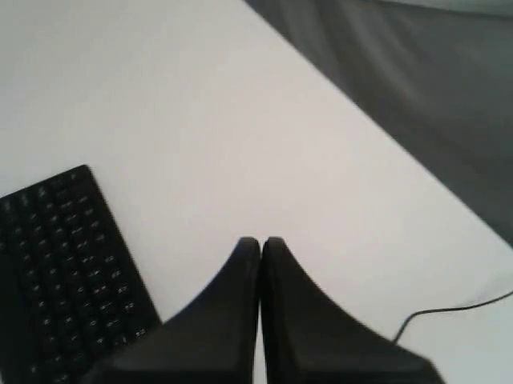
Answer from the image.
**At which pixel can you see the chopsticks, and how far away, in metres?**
Can't see any chopsticks

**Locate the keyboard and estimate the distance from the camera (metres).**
column 64, row 273, 0.412 meters

